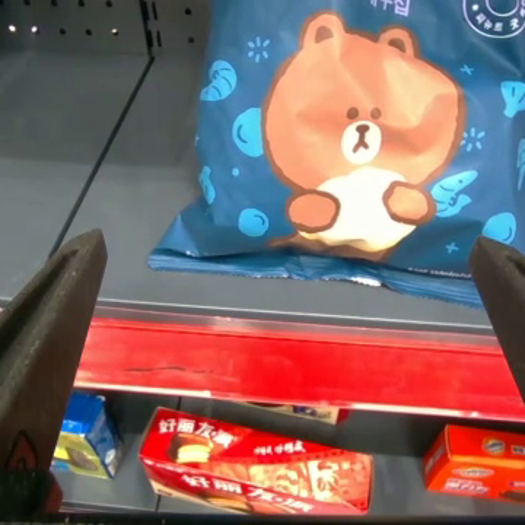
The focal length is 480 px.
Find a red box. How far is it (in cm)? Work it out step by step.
Location: (232, 467)
Opposite edges: (141, 446), (368, 499)
Size in the image = √((368 − 141)² + (499 − 446)²) = 233 px
True size ≈ 21.9 cm
Depth = focal length × true size ÷ size in the image = 480 × 21.9 ÷ 233 = 45.1 cm
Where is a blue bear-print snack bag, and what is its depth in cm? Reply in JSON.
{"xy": [374, 96], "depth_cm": 17.2}
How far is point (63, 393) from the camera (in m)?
0.094
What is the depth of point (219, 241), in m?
0.217
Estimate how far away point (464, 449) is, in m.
0.463
